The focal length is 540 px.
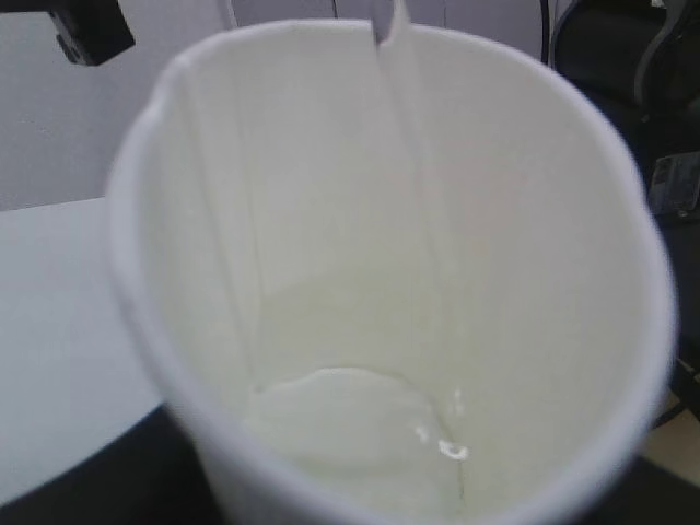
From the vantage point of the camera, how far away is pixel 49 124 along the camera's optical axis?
0.625 metres

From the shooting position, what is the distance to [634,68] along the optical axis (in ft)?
1.057

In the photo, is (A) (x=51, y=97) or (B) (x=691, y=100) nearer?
(B) (x=691, y=100)

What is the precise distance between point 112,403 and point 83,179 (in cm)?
36.6

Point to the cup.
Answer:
(382, 273)

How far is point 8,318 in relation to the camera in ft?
1.575

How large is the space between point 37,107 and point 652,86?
1.999 feet

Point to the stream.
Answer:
(403, 24)

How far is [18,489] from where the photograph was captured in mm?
346

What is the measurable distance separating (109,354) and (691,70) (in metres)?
0.451

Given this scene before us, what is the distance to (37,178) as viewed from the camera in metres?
0.646

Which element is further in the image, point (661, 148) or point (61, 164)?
point (61, 164)

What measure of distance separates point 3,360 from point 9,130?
30.0 centimetres

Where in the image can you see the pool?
(350, 427)

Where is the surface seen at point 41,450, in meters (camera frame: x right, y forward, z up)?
(-0.211, 0.370, -0.140)

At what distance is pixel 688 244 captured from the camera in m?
0.383

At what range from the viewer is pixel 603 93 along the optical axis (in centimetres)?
36.5

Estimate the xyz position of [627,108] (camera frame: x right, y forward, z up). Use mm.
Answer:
(181, 355, 89)

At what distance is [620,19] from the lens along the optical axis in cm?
33.1

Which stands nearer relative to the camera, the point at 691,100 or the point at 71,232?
the point at 691,100
